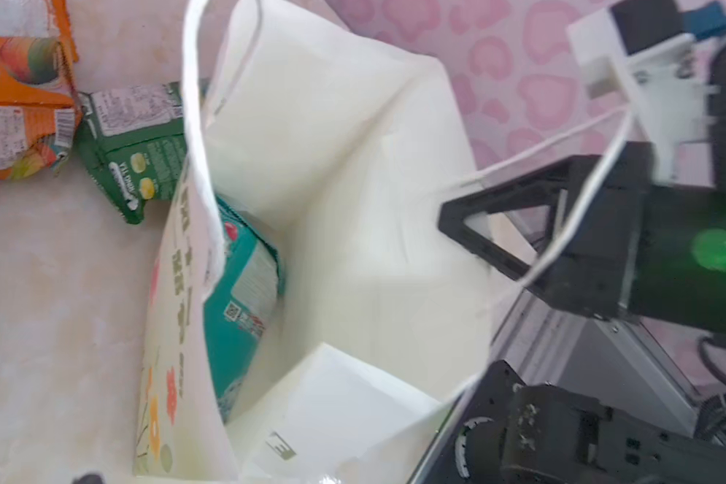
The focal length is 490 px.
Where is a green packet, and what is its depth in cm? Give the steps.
Location: (132, 147)
Edges: (124, 88), (140, 221)
Apparent size = √((140 - 124)² + (221 - 88)²) = 134 px
Physical size ≈ 12.0 cm
Depth = focal length · physical size / apparent size = 490 · 12.0 / 134 = 43.9 cm
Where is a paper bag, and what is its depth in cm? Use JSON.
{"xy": [326, 133], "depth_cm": 32.7}
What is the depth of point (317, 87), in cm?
30.3
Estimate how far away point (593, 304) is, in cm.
19.1
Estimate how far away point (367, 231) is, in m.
0.295
